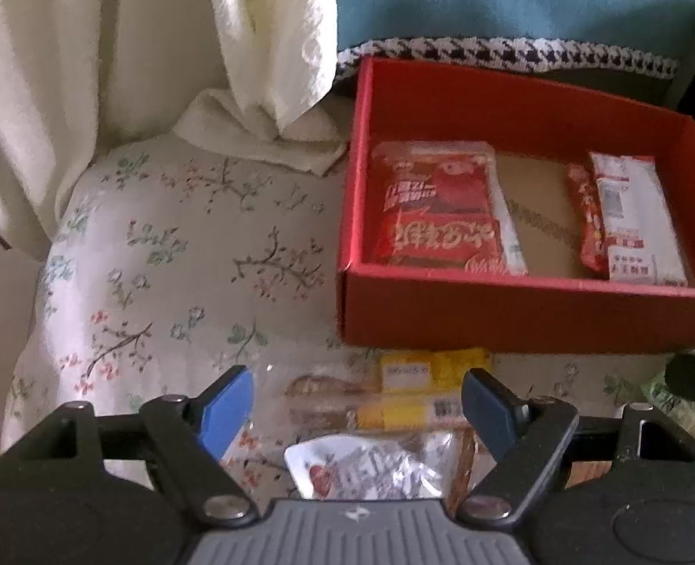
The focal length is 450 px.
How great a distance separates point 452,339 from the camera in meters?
0.22

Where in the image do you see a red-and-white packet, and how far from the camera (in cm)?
(634,216), 25.9 cm

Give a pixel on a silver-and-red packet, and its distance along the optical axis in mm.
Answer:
(371,473), 189 mm

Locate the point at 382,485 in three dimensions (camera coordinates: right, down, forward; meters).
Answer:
(0.015, 0.091, 0.185)

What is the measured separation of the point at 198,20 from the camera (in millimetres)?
243

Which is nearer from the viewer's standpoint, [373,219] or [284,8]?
[284,8]

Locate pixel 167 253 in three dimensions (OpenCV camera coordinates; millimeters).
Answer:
(-114, -18, 265)

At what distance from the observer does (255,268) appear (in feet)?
0.86

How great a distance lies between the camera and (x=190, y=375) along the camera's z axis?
0.744ft

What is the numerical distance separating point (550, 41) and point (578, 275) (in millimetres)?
170

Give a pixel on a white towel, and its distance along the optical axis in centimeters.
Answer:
(114, 6), 21.7 centimeters

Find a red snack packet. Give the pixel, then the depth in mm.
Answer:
(437,216), 263 mm

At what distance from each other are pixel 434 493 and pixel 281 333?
0.12 meters

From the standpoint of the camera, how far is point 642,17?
26.0 cm

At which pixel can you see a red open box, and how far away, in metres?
[544, 317], 0.201 metres

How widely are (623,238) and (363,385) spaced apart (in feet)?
0.64

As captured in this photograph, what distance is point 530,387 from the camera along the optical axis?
0.22 m

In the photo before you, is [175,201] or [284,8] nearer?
[284,8]

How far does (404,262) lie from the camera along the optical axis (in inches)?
9.75

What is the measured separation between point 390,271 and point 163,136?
0.25m

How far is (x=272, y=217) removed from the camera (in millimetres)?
283

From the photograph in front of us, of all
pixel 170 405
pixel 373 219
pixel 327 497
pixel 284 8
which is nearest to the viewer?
pixel 170 405
